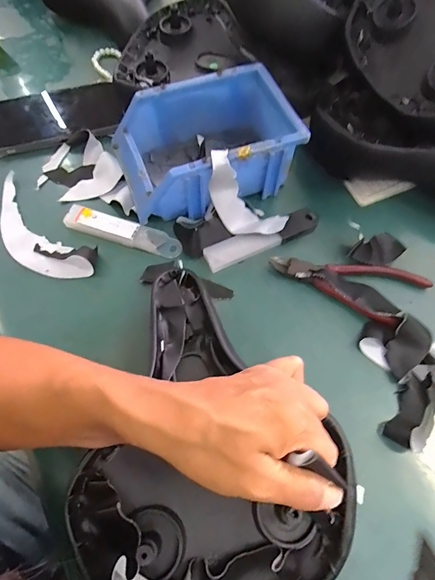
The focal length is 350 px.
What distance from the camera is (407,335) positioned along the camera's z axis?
321mm

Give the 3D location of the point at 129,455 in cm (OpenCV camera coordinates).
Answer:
(-6.0, 11.3, 24.1)

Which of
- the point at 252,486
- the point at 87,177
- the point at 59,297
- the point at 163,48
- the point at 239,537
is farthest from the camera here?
the point at 163,48

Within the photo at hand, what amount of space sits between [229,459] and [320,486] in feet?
0.175

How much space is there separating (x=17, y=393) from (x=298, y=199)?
34.1 centimetres

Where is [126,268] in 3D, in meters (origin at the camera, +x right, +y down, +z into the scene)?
(-0.093, -0.022, 0.359)

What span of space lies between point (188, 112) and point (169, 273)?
197 millimetres

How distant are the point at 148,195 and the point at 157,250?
5.6 centimetres

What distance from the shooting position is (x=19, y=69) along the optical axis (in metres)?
0.506

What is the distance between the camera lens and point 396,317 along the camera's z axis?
1.034 feet

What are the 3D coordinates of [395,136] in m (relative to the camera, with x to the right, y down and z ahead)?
(0.205, -0.177, 0.406)

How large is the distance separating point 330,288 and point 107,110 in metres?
0.341

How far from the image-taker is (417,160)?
0.360 meters

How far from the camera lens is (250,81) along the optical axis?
0.390m

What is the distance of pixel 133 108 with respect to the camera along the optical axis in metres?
0.369

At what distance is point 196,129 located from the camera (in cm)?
41.6

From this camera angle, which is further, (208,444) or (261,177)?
(261,177)

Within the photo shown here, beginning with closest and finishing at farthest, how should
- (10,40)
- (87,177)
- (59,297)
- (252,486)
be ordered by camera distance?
1. (252,486)
2. (59,297)
3. (87,177)
4. (10,40)

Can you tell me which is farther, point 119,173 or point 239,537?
point 119,173

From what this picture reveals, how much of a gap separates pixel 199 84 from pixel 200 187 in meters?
0.125

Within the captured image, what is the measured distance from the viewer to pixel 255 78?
389 mm

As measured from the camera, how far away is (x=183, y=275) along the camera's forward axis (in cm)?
31.8
